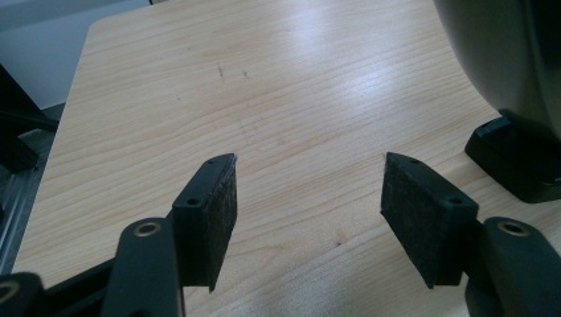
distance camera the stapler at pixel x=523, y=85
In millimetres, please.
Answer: around 87 millimetres
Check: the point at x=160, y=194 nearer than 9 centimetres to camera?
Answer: nope
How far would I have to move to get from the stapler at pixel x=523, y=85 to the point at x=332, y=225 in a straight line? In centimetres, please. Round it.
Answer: around 9 centimetres
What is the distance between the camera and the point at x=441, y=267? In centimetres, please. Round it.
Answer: around 7 centimetres
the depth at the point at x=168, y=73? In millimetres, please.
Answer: around 283 millimetres
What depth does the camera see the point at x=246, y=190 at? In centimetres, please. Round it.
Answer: around 17 centimetres
